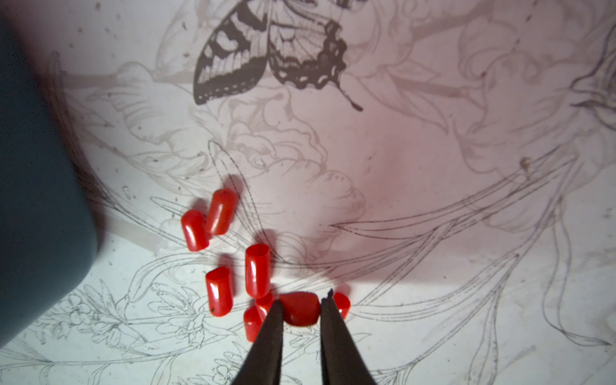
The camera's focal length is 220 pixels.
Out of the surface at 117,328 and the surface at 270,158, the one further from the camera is the surface at 117,328.
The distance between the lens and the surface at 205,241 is 4.0 inches.
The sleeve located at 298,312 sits 3.5 inches from the camera.
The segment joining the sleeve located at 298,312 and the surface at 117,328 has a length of 5.0 inches.
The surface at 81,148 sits 3.9 inches from the camera.
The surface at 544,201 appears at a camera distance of 3.4 inches.
